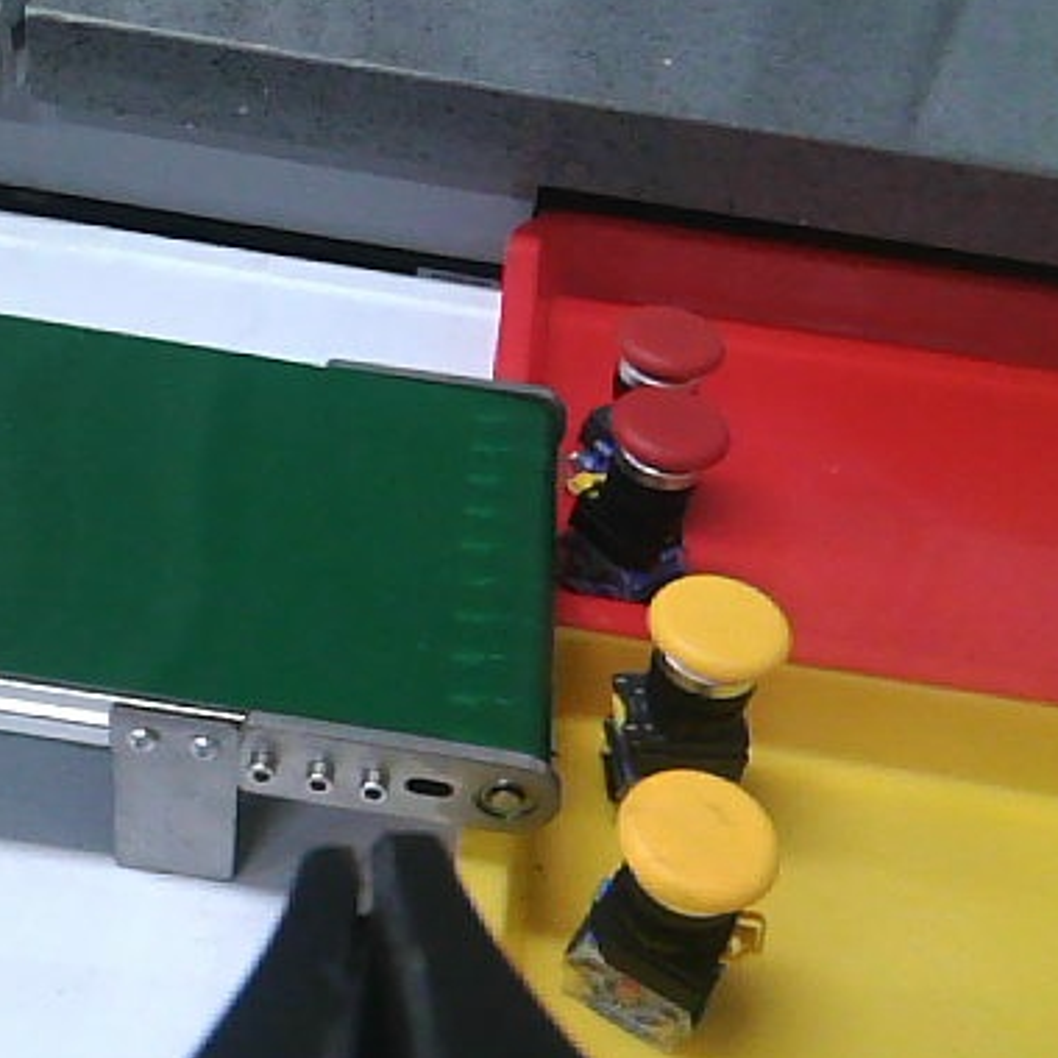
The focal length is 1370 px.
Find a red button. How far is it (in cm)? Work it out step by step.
Location: (672, 343)
Endpoints: (619, 331), (722, 357)
Size in pixels = √((722 - 619)² + (357 - 331)²) = 106 px
Physical size ≈ 3.5 cm
Depth = focal length · physical size / size in pixels = 1370 · 3.5 / 106 = 45.2 cm
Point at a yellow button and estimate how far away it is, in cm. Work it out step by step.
Location: (697, 842)
Endpoints: (622, 843), (775, 843)
Size in pixels = 775 - 622 = 153 px
Physical size ≈ 3.6 cm
Depth = focal length · physical size / size in pixels = 1370 · 3.6 / 153 = 32.2 cm
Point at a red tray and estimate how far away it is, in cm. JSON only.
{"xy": [989, 483], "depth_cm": 54.5}
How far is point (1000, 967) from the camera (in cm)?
38.6
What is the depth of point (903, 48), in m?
0.616
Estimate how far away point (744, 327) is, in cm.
60.9
